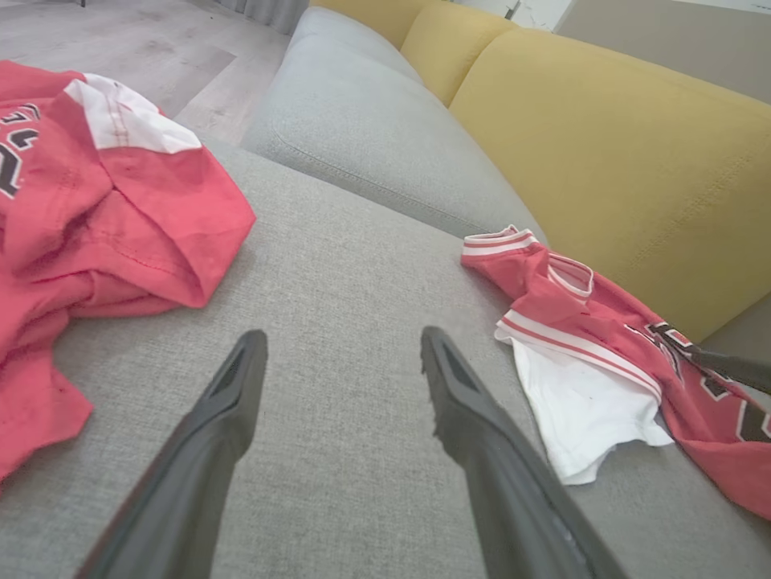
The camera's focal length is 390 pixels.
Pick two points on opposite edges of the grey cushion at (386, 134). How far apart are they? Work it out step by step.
Actual size ≈ 49.4 cm
Edges: (271, 86), (509, 185)
Apparent size = sqrt((509 - 271)^2 + (185 - 86)^2) = 258 px
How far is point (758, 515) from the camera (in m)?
0.27
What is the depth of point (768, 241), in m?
0.57
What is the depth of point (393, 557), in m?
0.15
